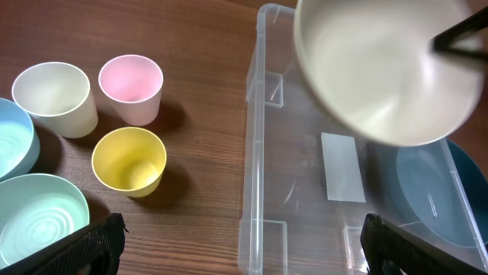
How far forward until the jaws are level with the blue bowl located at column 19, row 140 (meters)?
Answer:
Approximately 0.216 m.
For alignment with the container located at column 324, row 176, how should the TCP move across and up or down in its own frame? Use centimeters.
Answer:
The gripper should go 13.6 cm to the right and 17.2 cm down.
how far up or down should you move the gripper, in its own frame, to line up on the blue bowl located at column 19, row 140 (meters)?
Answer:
Go 0.072 m down.
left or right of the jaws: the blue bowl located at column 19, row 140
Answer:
Looks like left.
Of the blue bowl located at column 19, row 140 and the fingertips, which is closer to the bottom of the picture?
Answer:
The fingertips are closer to the bottom edge than the blue bowl located at column 19, row 140.
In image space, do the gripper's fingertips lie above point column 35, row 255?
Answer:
Yes.
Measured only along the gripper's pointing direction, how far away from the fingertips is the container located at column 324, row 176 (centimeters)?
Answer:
I'd say 27.8 cm.
